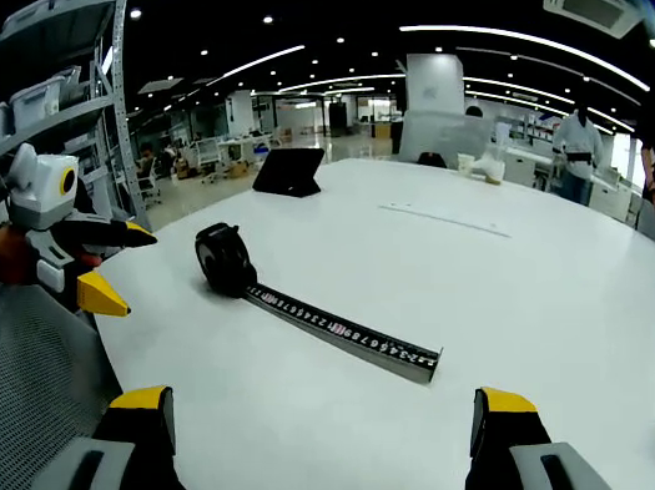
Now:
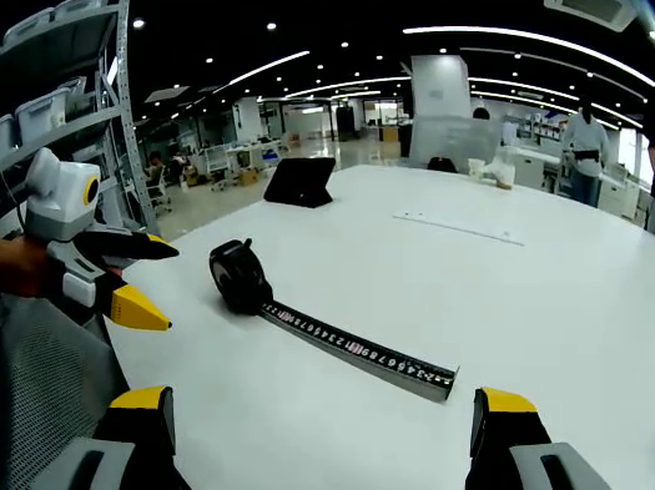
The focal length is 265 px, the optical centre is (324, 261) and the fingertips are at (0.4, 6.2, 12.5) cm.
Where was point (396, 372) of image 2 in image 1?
[378, 353]
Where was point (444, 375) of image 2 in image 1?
[427, 356]
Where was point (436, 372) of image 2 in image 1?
[419, 353]
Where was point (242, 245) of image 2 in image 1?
[228, 227]
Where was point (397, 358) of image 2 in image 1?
[380, 339]
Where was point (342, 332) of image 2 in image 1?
[325, 313]
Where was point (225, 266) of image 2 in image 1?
[210, 247]
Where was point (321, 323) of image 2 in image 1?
[304, 304]
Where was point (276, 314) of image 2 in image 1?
[259, 297]
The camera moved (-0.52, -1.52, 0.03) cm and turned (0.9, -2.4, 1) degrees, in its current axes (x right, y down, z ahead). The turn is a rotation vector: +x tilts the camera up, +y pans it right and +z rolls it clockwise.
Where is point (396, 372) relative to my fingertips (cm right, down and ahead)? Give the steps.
Same point in image 1: (378, 353)
Lens distortion: too large to triangulate
Depth by eye: about 21.9 cm
Right of the camera: about 6.5 cm
Down from the camera: about 10.0 cm
From the fingertips = (right, down, depth) - fingertips = (6.5, 10.0, 21.9) - (0.4, 6.2, 12.5) = (6.1, 3.8, 9.4) cm
Between the fingers? no
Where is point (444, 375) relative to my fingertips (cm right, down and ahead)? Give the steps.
Same point in image 1: (427, 356)
Lens distortion: too large to triangulate
Depth by eye: about 20.2 cm
Right of the camera: about 10.6 cm
Down from the camera: about 10.1 cm
From the fingertips = (right, down, depth) - fingertips = (10.6, 10.1, 20.2) - (0.4, 6.2, 12.5) = (10.2, 3.9, 7.7) cm
Between the fingers? no
